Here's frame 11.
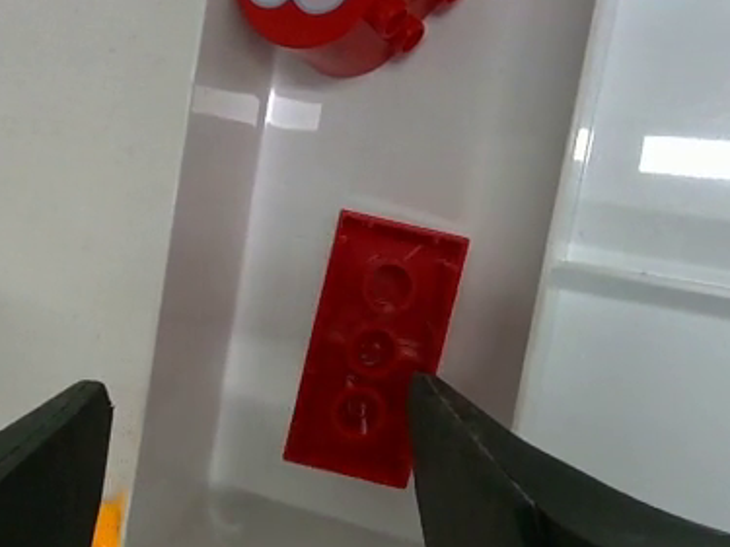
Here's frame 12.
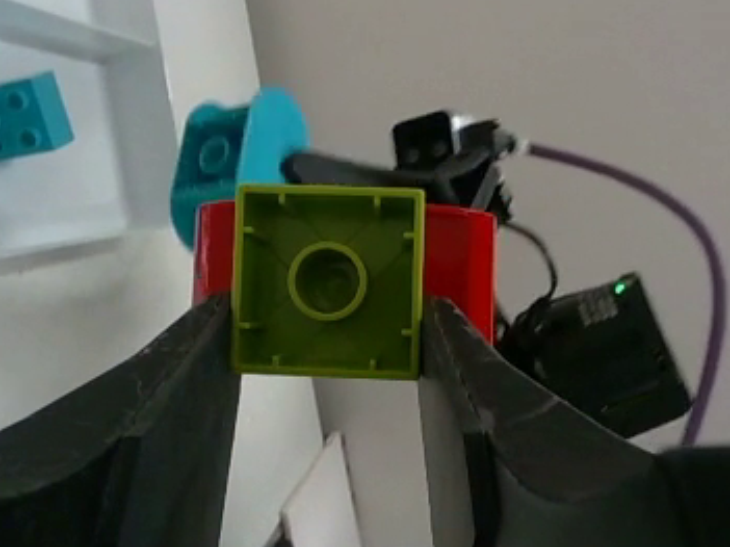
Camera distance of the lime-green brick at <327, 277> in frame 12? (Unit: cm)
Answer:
14.2
